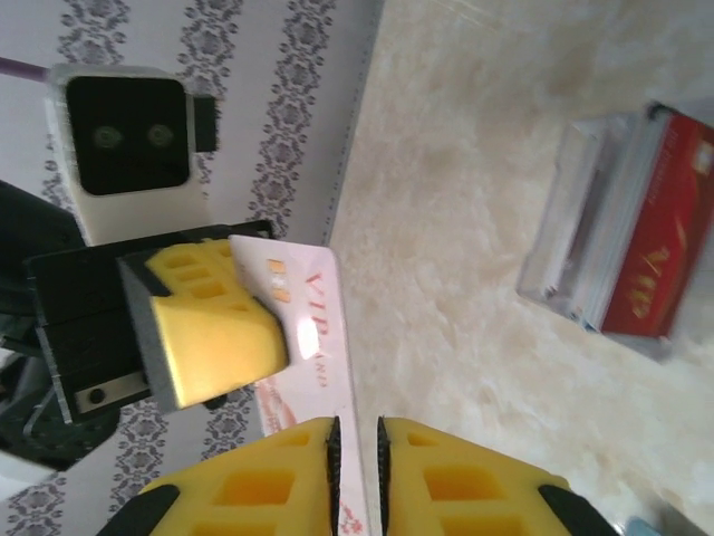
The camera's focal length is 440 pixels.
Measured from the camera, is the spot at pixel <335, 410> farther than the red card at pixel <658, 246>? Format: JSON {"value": false}
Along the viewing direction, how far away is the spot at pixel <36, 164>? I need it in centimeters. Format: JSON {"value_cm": 55.7}
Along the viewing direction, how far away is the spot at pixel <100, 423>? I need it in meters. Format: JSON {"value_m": 0.256}
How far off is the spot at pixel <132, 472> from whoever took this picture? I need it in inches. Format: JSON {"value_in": 28.3}
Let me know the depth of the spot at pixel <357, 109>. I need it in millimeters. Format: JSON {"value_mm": 634}
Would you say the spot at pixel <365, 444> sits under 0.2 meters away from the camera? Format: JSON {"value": false}
